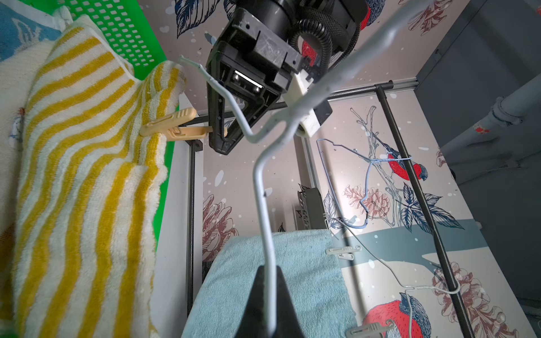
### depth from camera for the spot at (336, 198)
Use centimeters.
70.9

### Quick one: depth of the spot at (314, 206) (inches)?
21.0

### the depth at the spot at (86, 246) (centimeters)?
15.7

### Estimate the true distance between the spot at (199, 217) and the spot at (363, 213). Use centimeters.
57.3

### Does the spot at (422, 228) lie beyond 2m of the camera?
No.

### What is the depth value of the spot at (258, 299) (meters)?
0.071

